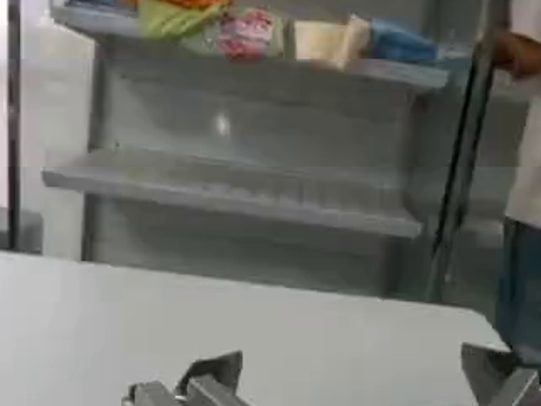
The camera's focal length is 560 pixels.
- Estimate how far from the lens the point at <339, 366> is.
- 49 centimetres
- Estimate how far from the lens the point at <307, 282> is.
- 172 centimetres
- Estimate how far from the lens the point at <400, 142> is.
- 164 centimetres
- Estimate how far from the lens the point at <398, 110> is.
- 163 centimetres
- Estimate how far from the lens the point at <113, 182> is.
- 135 centimetres
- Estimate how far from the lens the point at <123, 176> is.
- 141 centimetres
